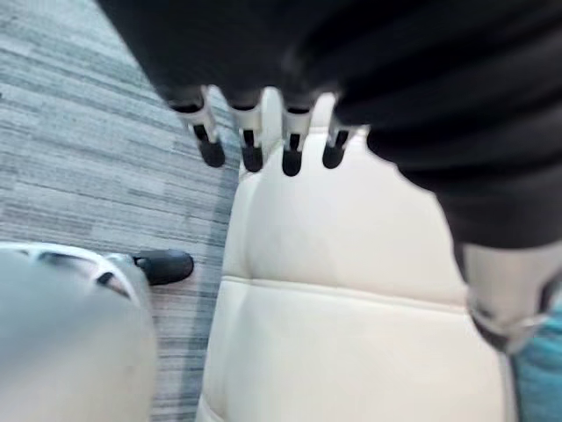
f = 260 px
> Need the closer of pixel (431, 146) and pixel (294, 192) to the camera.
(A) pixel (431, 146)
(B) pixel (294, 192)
A
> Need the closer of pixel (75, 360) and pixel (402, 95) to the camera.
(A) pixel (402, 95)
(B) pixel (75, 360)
A
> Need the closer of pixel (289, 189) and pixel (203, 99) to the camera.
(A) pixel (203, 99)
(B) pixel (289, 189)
A
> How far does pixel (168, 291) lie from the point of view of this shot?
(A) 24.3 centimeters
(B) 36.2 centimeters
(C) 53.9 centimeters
C
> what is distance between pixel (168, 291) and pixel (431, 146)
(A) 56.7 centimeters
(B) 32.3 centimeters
A
